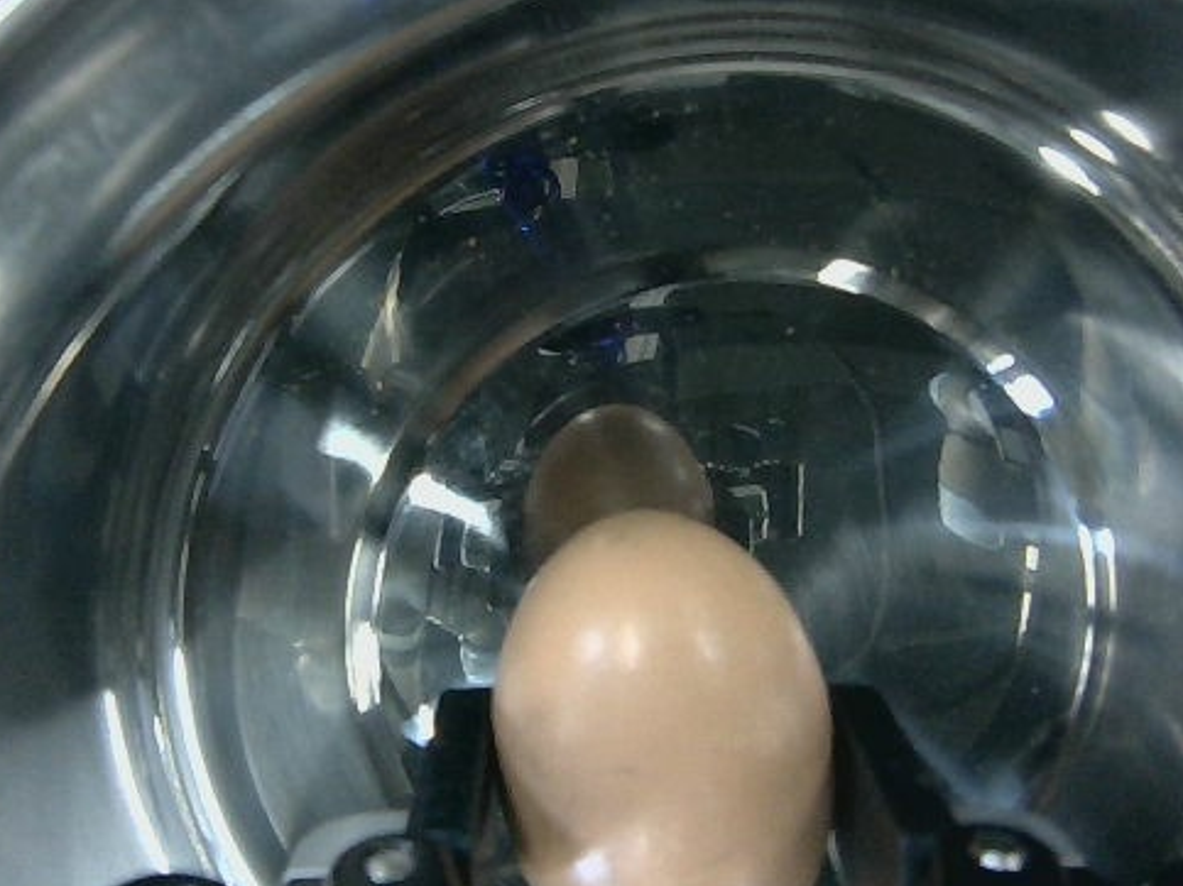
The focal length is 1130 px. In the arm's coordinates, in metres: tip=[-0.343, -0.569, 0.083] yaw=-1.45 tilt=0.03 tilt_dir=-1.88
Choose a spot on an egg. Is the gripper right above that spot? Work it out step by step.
Egg: at (662, 715)
Going straight down, the gripper lands at: (655, 753)
Offset right in the picture ≈ -0.002 m
Offset up in the picture ≈ 0.016 m
Picture right, in the arm's axes = (cos(yaw), sin(yaw)) = (cos(-1.45), sin(-1.45)) = (0.121, -0.993)
Picture up, in the arm's axes = (-sin(yaw), cos(yaw)) = (0.993, 0.121)
Move = offset right * picture right + offset up * picture up = -0.002 * (0.121, -0.993) + 0.016 * (0.993, 0.121) = (0.016, 0.004) m
Goal = tip + move = (-0.343, -0.569) + (0.016, 0.004) = (-0.327, -0.565) m
Distance to move = sqrt(0.016^2 + 0.004^2) = 0.016 m
Lined up (within 0.02 m)? 0.016 < 0.02, so yes
